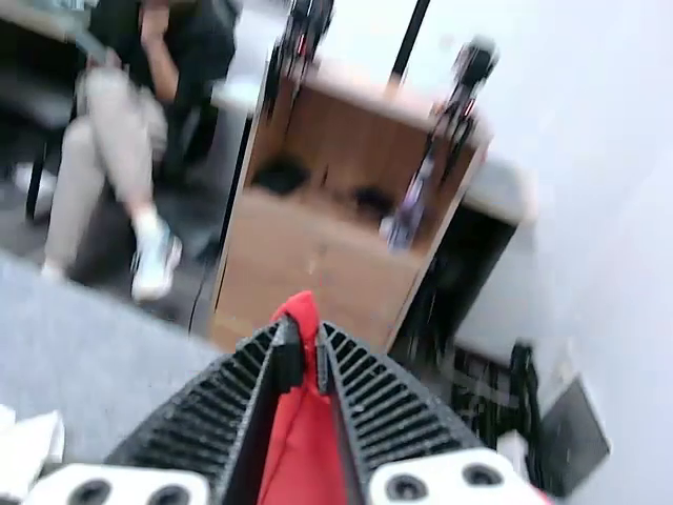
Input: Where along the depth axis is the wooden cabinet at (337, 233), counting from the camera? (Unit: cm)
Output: 123.6 cm.
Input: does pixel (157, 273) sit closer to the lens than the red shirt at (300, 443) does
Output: no
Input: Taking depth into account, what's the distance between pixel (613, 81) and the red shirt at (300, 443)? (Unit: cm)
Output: I get 161.0 cm.
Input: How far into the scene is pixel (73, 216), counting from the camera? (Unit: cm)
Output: Looks like 156.6 cm.
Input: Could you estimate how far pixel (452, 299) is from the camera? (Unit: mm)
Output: Maybe 1724 mm.
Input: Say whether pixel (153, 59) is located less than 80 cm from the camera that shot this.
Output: no
